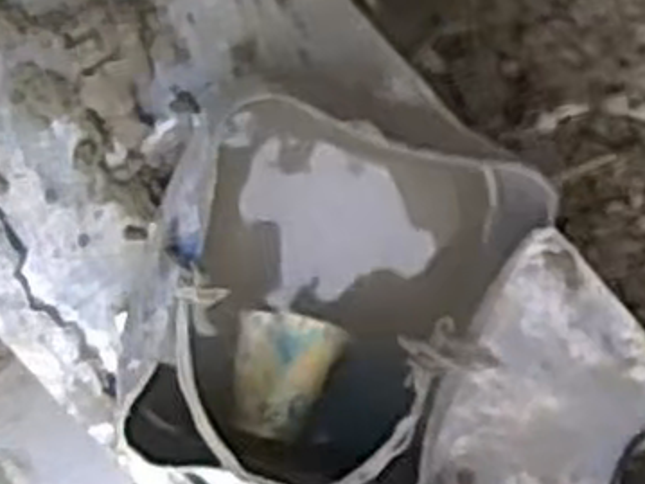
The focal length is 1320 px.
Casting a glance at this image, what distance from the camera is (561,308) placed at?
1.16 meters

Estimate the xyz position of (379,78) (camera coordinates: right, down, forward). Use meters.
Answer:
(0.046, -0.135, 1.098)

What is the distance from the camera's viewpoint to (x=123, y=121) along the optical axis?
1.06 metres

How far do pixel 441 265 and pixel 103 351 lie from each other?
0.957ft

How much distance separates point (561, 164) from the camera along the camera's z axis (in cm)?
139.4

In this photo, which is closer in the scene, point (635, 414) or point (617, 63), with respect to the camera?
point (635, 414)

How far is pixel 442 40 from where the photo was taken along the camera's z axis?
135.1cm

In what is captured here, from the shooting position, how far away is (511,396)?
116.9 centimetres

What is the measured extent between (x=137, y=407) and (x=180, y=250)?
0.11 m

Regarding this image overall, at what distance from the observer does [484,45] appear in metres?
1.36

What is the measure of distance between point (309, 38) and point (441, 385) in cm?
31.2

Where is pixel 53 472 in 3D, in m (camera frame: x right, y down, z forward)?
(-0.318, 0.273, 1.548)

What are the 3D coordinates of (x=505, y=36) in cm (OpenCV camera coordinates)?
(18.0, -20.5, 135.4)

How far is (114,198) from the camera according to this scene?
3.537 feet

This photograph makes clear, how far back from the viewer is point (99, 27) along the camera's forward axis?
104.9 cm

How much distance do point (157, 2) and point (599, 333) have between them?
46.4 cm

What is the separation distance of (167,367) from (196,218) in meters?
0.11

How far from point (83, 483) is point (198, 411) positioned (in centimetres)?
70.5

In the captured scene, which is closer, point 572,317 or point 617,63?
point 572,317

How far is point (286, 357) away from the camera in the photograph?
103.0 cm
